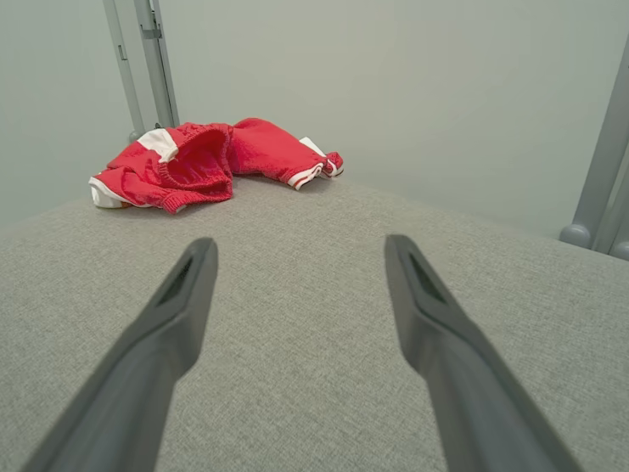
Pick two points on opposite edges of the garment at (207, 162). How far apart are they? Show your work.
True size ≈ 26.0 cm
Endpoints: (90, 185), (312, 143)
Size in the image = √((312 - 90)² + (185 - 143)²) = 226 px
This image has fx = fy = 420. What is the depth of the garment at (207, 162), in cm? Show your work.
Distance from the camera = focal length · true size / size in the image = 420 · 26.0 / 226 = 48.3 cm
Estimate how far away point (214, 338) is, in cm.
27.7
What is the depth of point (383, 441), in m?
0.21
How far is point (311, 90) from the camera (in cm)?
84.3
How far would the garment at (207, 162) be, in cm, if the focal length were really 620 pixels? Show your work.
Distance from the camera = focal length · true size / size in the image = 620 · 26.0 / 226 = 71.3 cm
